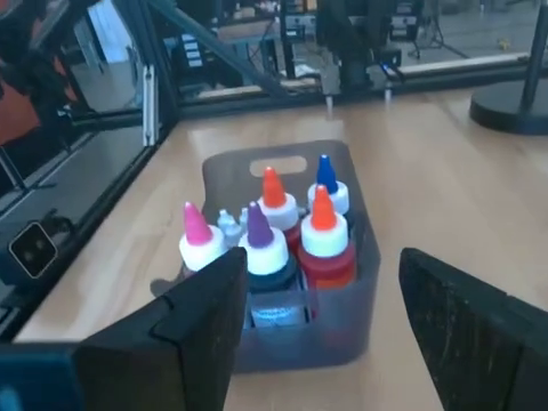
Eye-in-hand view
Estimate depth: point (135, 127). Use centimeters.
78.6 cm
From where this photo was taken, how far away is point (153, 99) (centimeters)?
69.8 cm
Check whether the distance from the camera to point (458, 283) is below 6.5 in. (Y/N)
Y
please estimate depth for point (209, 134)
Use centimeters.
68.7 cm
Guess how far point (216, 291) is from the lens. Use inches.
3.1 in
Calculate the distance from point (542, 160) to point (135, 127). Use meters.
0.712 m
